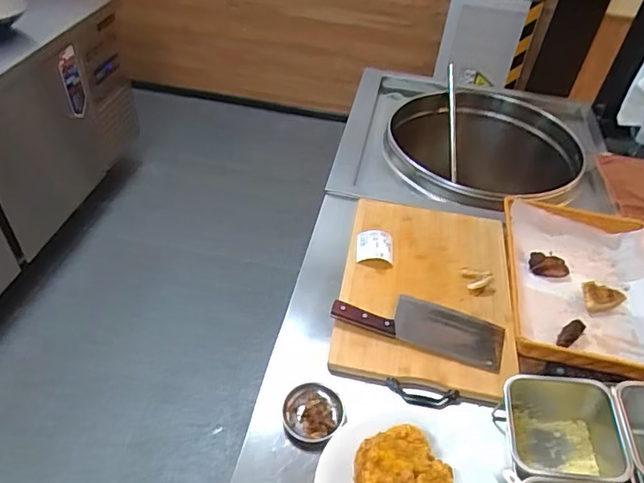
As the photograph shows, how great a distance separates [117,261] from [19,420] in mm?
668

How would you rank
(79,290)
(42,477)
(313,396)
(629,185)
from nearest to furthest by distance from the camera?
1. (313,396)
2. (629,185)
3. (42,477)
4. (79,290)

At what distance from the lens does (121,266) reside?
2.03 metres

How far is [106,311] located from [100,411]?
0.40 meters

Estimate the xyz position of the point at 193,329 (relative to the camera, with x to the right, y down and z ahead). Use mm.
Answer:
(-464, 318, 1855)

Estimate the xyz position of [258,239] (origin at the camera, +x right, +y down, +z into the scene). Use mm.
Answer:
(-261, -9, 2124)

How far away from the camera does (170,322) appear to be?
1880 millimetres

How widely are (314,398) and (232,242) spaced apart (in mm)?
1444

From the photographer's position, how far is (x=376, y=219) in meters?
1.03

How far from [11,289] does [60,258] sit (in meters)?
0.20

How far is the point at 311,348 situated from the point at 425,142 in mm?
707

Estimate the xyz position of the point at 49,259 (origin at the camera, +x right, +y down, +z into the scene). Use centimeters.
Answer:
(-103.3, 7.0, 194.4)

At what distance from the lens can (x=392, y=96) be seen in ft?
4.20

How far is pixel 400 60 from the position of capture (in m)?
1.61

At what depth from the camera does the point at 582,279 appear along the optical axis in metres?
0.93

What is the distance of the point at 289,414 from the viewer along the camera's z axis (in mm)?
789

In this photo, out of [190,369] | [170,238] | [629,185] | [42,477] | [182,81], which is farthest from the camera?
[182,81]

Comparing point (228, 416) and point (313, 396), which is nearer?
point (313, 396)

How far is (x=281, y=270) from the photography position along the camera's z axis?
77.91 inches

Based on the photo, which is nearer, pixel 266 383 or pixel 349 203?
pixel 266 383

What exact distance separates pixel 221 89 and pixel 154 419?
1626 millimetres

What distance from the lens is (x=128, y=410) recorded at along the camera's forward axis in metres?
1.65
